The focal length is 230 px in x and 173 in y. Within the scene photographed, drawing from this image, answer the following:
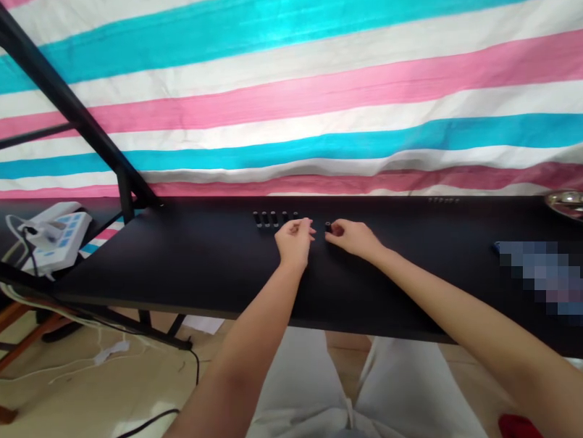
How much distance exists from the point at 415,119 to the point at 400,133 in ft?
0.136

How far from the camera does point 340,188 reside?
1.925 feet

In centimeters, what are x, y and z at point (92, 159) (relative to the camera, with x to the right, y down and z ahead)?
(-54.3, -21.4, 60.4)

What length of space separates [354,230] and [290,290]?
0.163m

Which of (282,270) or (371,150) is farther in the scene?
(371,150)

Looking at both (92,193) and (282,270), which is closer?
(282,270)

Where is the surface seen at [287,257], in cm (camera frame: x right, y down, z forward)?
(-0.7, 8.1, 36.9)

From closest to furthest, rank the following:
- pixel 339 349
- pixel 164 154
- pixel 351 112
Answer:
pixel 351 112 < pixel 164 154 < pixel 339 349

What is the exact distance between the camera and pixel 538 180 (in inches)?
20.25

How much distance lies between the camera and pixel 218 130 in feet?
1.476

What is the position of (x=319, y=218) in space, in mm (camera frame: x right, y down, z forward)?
(89, -3, 739)

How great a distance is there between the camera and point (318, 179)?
0.568 metres

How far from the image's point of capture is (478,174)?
0.508m

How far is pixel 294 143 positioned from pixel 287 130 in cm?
4.4

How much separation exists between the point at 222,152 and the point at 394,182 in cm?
41.6

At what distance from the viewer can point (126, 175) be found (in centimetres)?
59.5

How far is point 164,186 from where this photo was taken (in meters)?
0.668

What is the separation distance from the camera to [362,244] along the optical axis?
380 millimetres

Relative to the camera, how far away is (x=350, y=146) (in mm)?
483

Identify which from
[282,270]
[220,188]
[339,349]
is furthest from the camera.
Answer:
[339,349]

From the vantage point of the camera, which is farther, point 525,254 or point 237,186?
point 237,186

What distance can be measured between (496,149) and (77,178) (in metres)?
1.109

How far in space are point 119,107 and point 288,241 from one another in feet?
1.653
